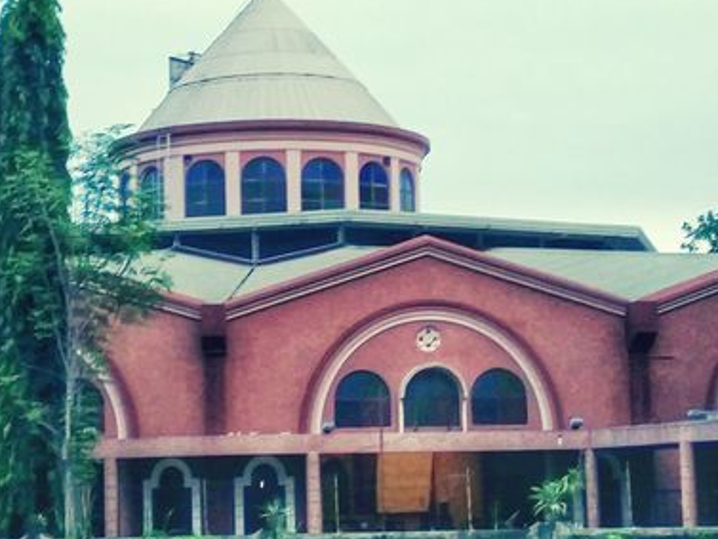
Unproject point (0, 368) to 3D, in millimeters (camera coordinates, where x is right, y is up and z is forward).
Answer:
(-5180, -1427, 25951)

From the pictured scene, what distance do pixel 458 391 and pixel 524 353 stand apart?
4.42 feet

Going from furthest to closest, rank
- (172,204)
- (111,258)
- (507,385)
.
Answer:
(172,204), (507,385), (111,258)

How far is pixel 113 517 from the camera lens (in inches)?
1139

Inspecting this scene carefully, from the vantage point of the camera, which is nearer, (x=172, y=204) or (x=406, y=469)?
(x=406, y=469)

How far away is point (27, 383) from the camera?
26268 mm

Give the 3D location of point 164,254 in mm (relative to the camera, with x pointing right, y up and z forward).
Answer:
(-3608, 290, 33195)

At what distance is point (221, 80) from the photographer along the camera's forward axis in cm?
3951

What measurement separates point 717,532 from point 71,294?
35.2ft

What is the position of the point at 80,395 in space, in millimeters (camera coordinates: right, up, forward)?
(-4205, -1895, 27128)

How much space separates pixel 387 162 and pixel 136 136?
5550 mm

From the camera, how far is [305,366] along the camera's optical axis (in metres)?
30.4

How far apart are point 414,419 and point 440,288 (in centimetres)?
230

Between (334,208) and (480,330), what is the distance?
294 inches

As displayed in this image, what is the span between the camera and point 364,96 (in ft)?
131

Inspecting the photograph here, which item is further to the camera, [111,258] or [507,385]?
[507,385]

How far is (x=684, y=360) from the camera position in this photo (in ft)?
103

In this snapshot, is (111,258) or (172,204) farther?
(172,204)

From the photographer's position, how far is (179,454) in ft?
94.5

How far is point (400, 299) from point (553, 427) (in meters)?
3.44

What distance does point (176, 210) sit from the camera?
3826cm

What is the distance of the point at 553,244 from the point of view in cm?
3811

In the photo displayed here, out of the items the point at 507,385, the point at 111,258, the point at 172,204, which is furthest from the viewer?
the point at 172,204
